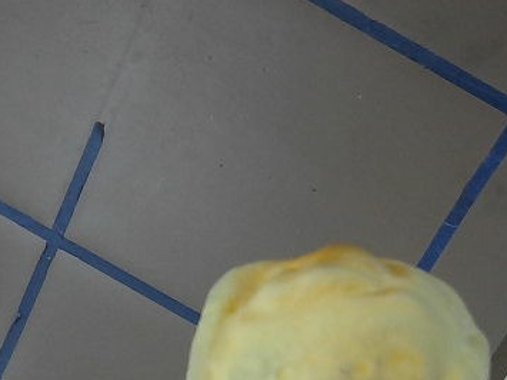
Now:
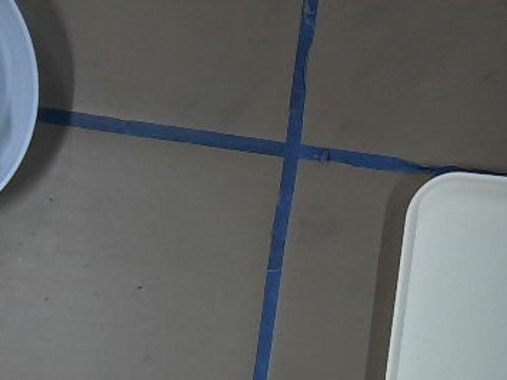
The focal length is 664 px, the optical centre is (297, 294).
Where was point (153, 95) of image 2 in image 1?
[409, 2]
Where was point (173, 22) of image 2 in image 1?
out of view
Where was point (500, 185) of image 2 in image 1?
out of view
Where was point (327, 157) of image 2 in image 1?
out of view
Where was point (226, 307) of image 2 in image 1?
[388, 242]
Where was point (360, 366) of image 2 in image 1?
[490, 348]
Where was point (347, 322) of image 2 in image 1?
[498, 302]
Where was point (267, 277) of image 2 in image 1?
[440, 229]
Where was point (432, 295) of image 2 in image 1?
out of view
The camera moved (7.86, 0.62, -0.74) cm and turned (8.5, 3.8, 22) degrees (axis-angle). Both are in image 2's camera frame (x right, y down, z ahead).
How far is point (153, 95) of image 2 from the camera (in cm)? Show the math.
In image 1: (409, 2)
Lens distortion: small
Without the rotation = (409, 2) rotated by (-8.5, -3.8, -22) degrees = (268, 101)
Disparity in x = 268 - 153 = 115 px
Pixels from centre = 268 - 297 = -29 px
Depth = (focal length * move right - pixels from centre * move ahead) / disparity = (664 * 7.86 - (-29) * (-0.74)) / 115 = (5219.04 - 21.46) / 115 = 5197.58 / 115 = 45.2 cm
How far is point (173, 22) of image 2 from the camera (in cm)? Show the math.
In image 1: out of view, so can't triangulate
Depth: about 44.5 cm
